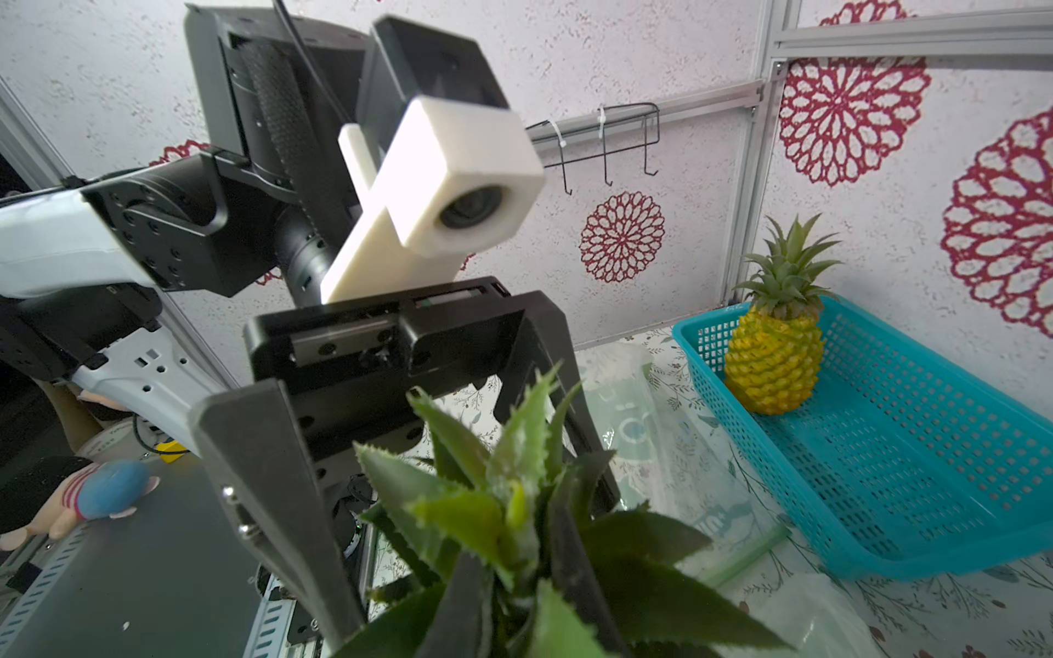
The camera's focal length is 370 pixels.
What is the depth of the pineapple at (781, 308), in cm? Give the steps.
Physical span ≈ 25.2 cm
Edges: (762, 413), (798, 220)
Apparent span = √((798 − 762)² + (413 − 220)²) = 196 px
Distance from the camera = focal length × physical span / apparent span = 370 × 25.2 / 196 = 47.6 cm
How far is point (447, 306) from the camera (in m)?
0.148
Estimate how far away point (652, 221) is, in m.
0.698
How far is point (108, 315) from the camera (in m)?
0.226
